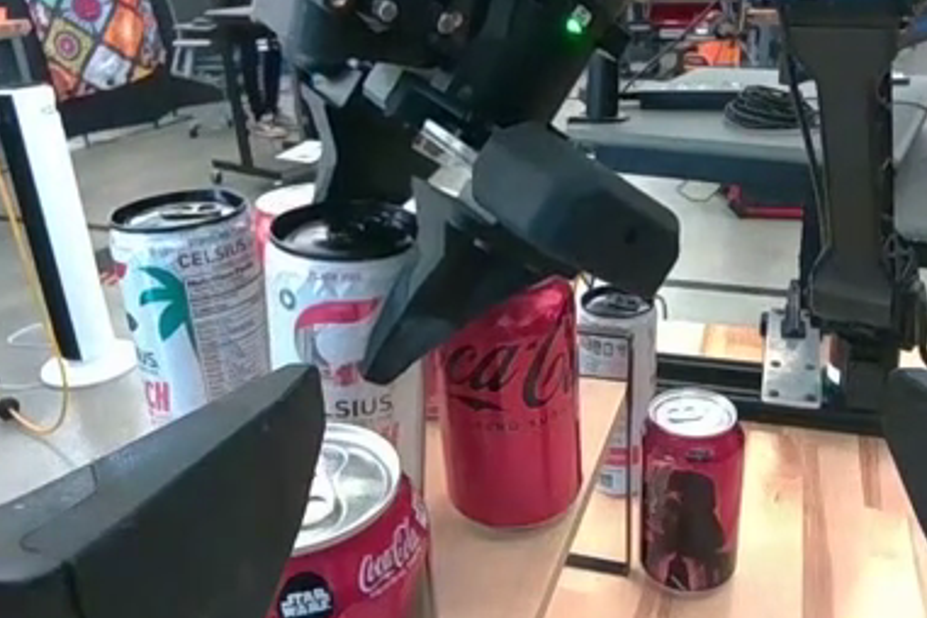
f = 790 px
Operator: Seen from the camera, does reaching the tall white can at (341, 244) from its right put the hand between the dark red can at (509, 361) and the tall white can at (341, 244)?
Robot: yes
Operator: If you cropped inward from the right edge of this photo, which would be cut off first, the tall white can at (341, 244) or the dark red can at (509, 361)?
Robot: the dark red can
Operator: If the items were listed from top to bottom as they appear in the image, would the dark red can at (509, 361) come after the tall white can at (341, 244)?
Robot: yes
